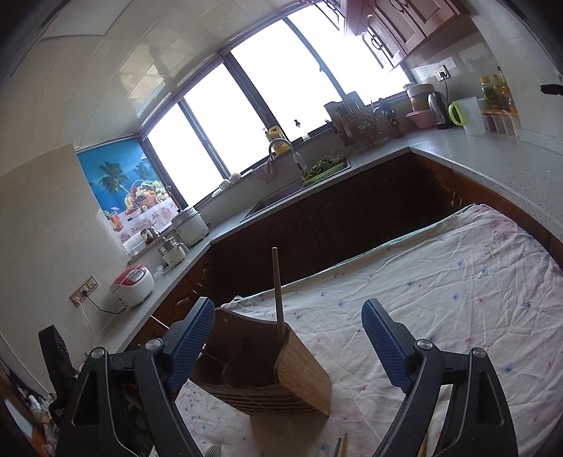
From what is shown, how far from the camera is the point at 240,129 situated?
5.868 ft

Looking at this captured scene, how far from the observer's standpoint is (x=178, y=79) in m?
1.504

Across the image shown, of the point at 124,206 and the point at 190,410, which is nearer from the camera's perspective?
the point at 190,410

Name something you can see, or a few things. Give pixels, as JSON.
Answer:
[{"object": "bottles", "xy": [496, 90]}]

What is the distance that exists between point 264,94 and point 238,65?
41.4cm

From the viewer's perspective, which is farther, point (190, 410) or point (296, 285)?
point (296, 285)

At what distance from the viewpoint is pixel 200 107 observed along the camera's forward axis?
173.4 centimetres

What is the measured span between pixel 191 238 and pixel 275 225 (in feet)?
2.810

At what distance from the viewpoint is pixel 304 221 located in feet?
4.160

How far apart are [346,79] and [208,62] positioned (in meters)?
1.286

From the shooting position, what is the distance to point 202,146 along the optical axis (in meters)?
1.917

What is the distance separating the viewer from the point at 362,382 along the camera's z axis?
9.40 inches

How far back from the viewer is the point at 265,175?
1.722 metres

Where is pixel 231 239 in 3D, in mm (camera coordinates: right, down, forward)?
(-370, -14, 1436)

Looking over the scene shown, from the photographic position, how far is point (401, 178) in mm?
1005

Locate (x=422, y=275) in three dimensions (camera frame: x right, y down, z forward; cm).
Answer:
(24.6, 6.2, 33.4)

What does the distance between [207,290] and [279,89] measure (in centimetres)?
170.0

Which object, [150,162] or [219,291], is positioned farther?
[150,162]
